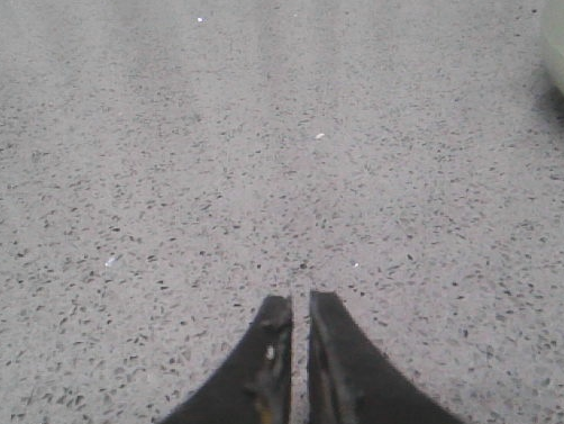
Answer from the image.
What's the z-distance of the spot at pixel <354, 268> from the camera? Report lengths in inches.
7.8

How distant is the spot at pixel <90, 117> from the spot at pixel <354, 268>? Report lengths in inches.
7.0

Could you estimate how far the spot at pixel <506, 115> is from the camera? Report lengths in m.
0.289

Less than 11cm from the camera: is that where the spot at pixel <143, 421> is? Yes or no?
no

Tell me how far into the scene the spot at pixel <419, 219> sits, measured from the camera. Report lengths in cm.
21.9

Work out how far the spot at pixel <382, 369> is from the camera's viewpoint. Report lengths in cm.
8.2

